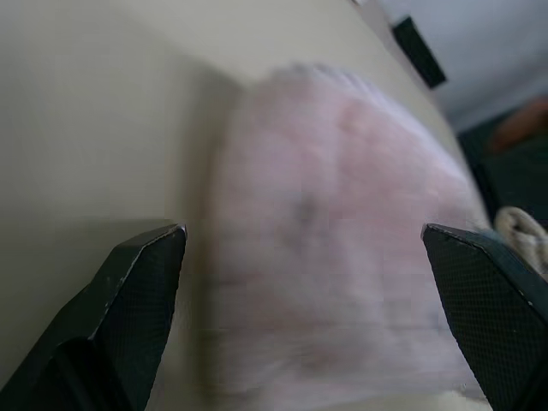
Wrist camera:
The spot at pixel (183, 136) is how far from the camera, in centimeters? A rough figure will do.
11

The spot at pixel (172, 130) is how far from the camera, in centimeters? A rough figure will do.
11

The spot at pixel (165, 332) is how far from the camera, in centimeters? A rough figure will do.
8

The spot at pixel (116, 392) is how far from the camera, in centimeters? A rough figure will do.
6

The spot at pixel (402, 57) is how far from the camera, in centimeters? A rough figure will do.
63

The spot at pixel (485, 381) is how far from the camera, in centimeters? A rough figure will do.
7

